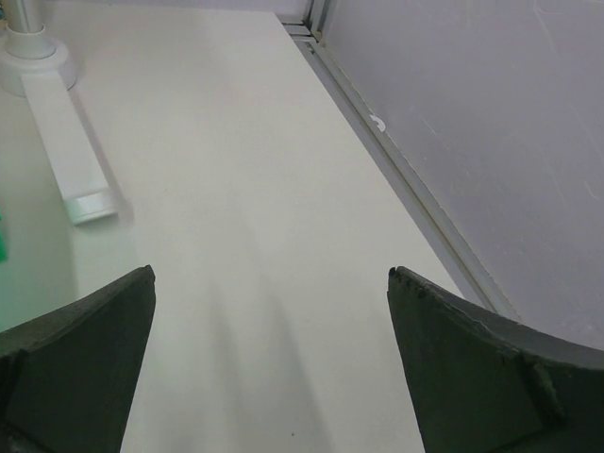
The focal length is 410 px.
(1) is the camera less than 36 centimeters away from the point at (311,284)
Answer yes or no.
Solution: Yes
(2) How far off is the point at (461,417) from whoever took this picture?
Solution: From where the picture was taken, the point at (461,417) is about 9.4 centimeters away.
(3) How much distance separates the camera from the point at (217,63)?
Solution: The z-distance from the camera to the point at (217,63) is 41.2 centimeters.
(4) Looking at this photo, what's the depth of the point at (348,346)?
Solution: The range from the camera to the point at (348,346) is 24.7 centimeters.
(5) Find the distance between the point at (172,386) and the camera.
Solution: Looking through the camera, the point at (172,386) is about 20.7 centimeters away.
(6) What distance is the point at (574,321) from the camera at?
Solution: Measured from the camera, the point at (574,321) is 30.8 centimeters away.
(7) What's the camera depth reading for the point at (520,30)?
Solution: The z-distance from the camera to the point at (520,30) is 31.4 centimeters.
